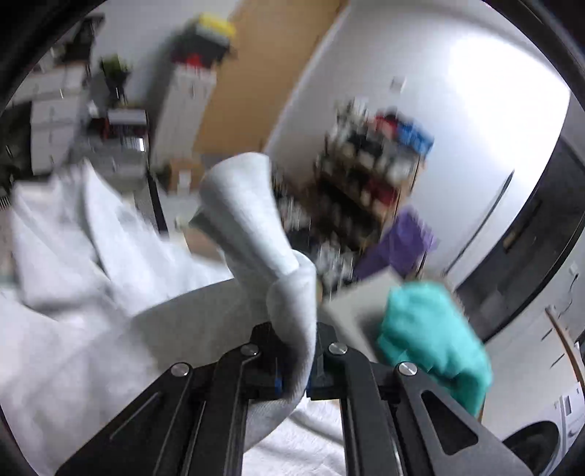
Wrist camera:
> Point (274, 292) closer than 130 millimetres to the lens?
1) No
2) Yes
2) Yes
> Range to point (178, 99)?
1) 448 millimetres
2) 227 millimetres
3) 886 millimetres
3) 886 millimetres
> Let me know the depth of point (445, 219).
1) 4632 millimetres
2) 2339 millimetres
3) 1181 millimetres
3) 1181 millimetres
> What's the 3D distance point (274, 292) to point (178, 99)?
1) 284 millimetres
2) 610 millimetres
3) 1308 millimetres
3) 1308 millimetres
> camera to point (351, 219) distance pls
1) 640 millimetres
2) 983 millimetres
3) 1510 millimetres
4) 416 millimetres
3) 1510 millimetres
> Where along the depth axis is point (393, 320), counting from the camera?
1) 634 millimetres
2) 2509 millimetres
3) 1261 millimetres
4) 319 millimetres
4) 319 millimetres
